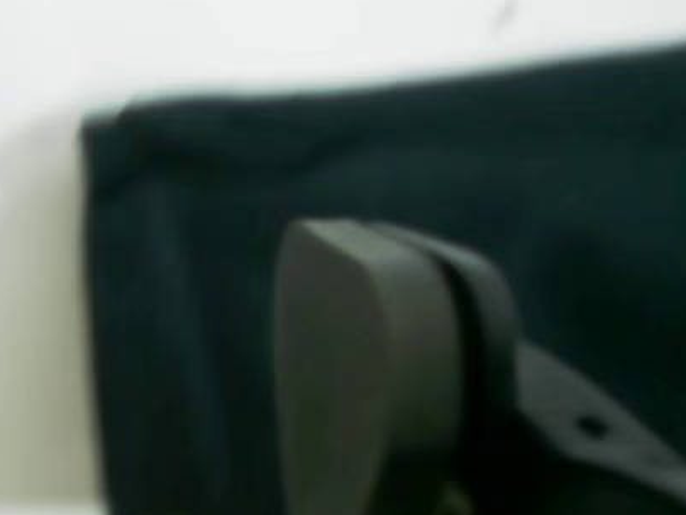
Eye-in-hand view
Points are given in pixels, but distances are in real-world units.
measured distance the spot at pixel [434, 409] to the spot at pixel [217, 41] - 123 millimetres
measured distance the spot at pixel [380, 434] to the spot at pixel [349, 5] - 131 millimetres
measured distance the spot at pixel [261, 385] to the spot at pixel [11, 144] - 69 millimetres
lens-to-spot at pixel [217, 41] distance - 189 millimetres
